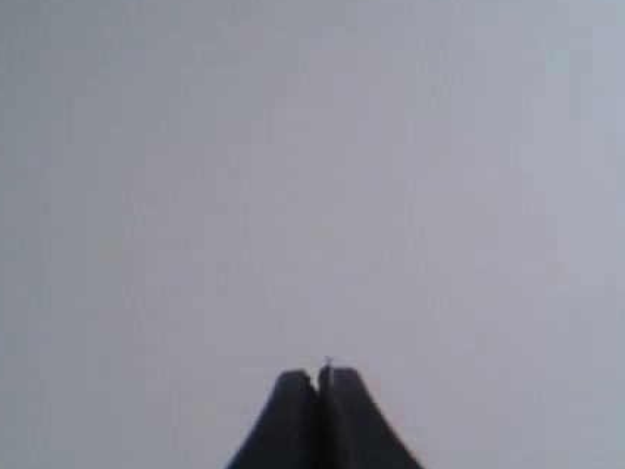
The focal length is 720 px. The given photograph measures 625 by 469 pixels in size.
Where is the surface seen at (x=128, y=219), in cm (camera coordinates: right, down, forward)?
(-11.8, -0.9, 46.2)

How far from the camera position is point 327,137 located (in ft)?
1.47

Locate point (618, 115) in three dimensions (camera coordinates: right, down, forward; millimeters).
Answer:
(180, -70, 431)

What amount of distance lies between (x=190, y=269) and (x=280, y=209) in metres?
0.07

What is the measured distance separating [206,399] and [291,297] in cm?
8.4

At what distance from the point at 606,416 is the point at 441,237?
142mm

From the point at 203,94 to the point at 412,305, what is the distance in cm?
18.5

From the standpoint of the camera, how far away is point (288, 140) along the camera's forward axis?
1.476ft

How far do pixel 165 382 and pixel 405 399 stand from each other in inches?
5.96

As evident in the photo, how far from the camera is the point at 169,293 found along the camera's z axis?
46.1cm

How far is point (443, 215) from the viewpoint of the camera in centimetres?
44.1

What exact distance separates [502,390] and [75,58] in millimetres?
337

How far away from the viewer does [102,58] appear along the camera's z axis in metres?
0.46

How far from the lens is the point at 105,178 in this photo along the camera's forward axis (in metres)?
0.46

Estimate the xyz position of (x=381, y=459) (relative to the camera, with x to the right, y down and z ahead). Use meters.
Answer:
(0.008, 0.027, 0.087)

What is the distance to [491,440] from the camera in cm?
44.0

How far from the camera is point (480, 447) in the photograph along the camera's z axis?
0.44m

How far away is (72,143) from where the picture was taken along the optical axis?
464mm
